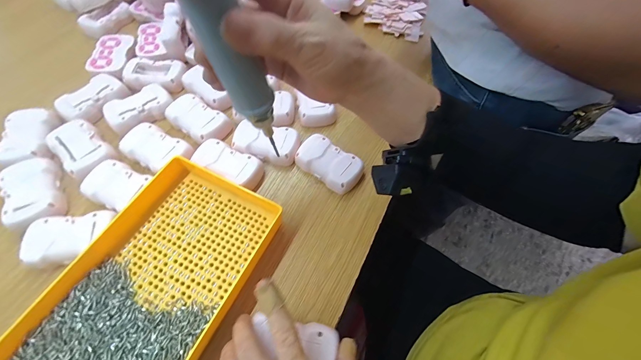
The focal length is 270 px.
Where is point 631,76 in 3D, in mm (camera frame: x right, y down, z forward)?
(262, -87, 230)

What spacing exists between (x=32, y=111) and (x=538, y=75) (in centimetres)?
65.3

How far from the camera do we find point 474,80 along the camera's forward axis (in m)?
0.38

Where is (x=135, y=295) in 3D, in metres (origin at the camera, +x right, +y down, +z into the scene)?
(-0.181, 0.113, 0.267)

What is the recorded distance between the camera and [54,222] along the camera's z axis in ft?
0.97

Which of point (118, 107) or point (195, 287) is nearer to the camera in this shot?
point (195, 287)

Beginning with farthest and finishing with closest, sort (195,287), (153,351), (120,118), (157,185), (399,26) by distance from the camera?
1. (399,26)
2. (120,118)
3. (157,185)
4. (195,287)
5. (153,351)

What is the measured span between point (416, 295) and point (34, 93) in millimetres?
754

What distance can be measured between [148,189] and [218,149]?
0.300ft

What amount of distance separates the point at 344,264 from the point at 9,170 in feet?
1.34

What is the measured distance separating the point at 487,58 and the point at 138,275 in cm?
48.0

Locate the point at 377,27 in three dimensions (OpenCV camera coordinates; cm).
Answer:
(11.4, -30.4, 54.5)

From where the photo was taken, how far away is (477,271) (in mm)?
1146

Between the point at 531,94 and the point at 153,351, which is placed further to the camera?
the point at 531,94

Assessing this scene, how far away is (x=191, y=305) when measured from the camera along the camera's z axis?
0.27 meters

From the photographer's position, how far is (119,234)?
11.67 inches

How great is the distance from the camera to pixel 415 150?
0.25 m

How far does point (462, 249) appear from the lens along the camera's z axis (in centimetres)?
116.5

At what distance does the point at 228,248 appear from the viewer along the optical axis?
29.7 cm

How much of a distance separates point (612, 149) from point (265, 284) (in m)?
0.32

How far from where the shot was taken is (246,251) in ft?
0.97

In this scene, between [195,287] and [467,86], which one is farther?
[467,86]

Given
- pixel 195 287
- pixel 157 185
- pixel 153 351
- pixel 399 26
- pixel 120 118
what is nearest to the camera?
pixel 153 351
